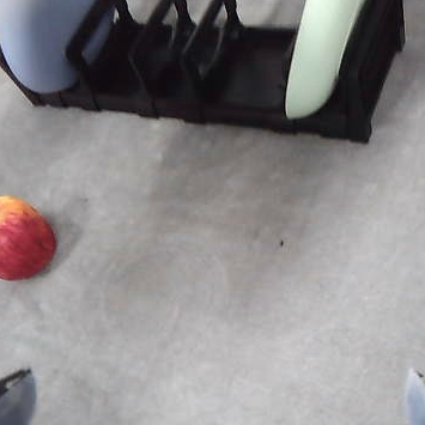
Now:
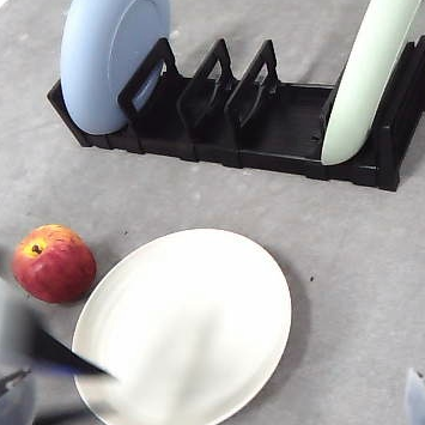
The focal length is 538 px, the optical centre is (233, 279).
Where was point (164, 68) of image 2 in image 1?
[116, 15]
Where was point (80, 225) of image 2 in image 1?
[37, 194]
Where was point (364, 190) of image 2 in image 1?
[334, 144]
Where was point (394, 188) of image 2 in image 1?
[366, 140]
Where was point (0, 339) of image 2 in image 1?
moved
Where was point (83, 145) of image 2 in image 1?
[35, 104]
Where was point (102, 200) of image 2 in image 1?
[58, 165]
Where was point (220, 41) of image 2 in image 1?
out of view
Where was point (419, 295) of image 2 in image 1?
[393, 256]
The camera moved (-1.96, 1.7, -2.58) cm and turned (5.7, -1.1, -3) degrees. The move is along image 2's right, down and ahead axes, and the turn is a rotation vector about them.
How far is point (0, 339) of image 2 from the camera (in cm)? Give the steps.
In image 1: it moved, so can't triangulate
Estimated depth ≈ 23.0 cm
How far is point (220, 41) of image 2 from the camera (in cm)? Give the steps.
In image 1: out of view, so can't triangulate
Estimated depth ≈ 58.3 cm
